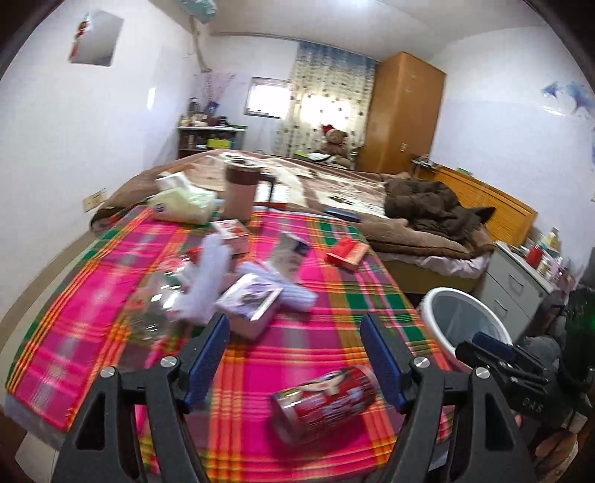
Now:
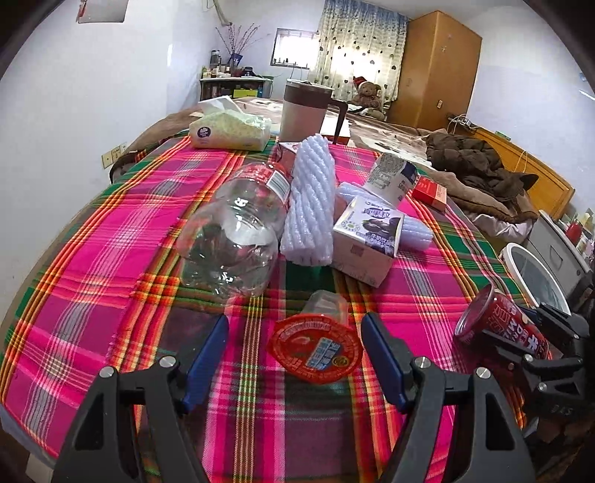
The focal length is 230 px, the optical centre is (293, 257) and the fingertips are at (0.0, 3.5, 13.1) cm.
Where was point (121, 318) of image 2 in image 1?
[97, 348]
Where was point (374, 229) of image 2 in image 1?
[248, 301]
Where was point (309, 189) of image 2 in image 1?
[200, 277]
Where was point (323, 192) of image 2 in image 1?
[209, 278]
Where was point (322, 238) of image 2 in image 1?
[202, 310]
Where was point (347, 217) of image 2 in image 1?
[231, 293]
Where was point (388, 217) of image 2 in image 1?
[265, 291]
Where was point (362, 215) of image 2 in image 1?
[243, 290]
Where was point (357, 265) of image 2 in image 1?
[235, 326]
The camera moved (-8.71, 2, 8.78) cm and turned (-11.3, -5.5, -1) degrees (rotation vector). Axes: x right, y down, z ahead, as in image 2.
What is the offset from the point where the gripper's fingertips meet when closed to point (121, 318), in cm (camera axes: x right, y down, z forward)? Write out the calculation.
In image 1: (97, 348)
Lens distortion: too large to triangulate
Depth by eye ≈ 11.2 cm
Right of the camera ≈ -11.0 cm
Down from the camera ≈ 3.9 cm
From the fingertips = (right, down, depth) − fingertips = (-11.0, 3.9, 11.2) − (0.0, 3.5, 13.1) = (-11.0, 0.4, -1.9) cm
If I closed now, would that point be between the fingertips? no
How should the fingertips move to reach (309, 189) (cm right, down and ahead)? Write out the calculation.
In image 1: (200, 277)
Lens distortion: too large to triangulate
Depth by eye ≈ 14.7 cm
Right of the camera ≈ 1.0 cm
Down from the camera ≈ -4.5 cm
From the fingertips = (right, down, depth) − fingertips = (1.0, -4.5, 14.7) − (0.0, 3.5, 13.1) = (1.0, -8.0, 1.6) cm
If I closed now, would that point be between the fingertips? no
